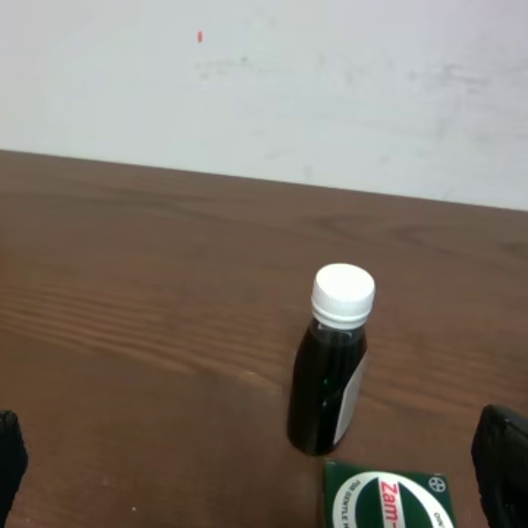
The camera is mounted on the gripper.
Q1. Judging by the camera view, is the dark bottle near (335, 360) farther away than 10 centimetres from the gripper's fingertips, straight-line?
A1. Yes

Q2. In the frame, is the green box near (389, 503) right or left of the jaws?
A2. right

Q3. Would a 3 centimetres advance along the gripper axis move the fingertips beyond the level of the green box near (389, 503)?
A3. No

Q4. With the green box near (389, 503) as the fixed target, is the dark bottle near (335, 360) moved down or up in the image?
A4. down

